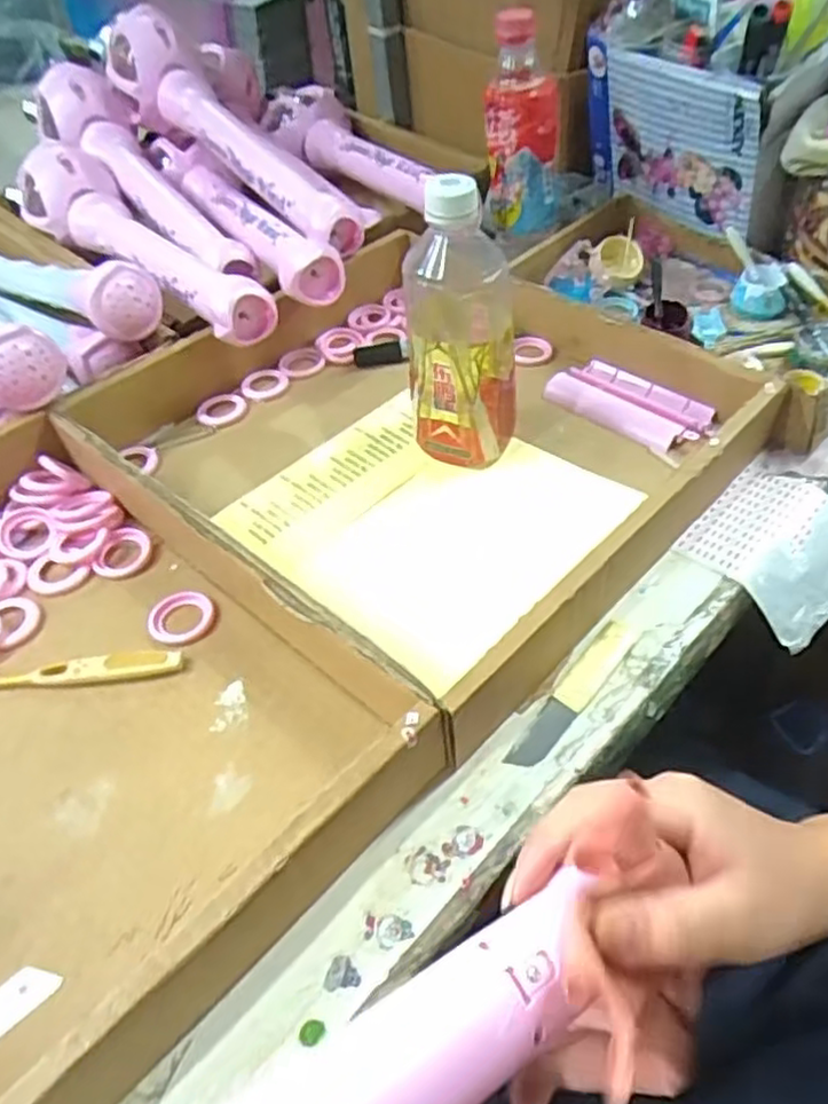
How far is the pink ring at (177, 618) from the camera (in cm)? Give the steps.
Endpoints: (146, 618), (217, 618)
Actual size ≈ 4.2 cm
Apparent size = 217 − 146 = 71 px
Focal length ≈ 790 px
Distance = focal length × actual size ÷ apparent size = 790 × 4.2 ÷ 71 = 46.7 cm
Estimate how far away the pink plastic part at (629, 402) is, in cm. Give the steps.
Endpoints: (553, 375), (701, 438)
Actual size ≈ 12.2 cm
Apparent size = √((701 − 553)² + (438 − 375)²) = 161 px
Distance = focal length × actual size ÷ apparent size = 790 × 12.2 ÷ 161 = 59.9 cm
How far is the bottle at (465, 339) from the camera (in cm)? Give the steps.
Endpoints: (449, 173), (469, 468)
Actual size ≈ 19.1 cm
Apparent size = √((469 − 449)² + (468 − 173)²) = 296 px
Distance = focal length × actual size ÷ apparent size = 790 × 19.1 ÷ 296 = 51.0 cm
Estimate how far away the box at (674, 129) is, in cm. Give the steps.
Endpoints: (608, 46), (744, 234)
Actual size ≈ 20.2 cm
Apparent size = √((744 − 608)² + (234 − 46)²) = 232 px
Distance = focal length × actual size ÷ apparent size = 790 × 20.2 ÷ 232 = 68.8 cm
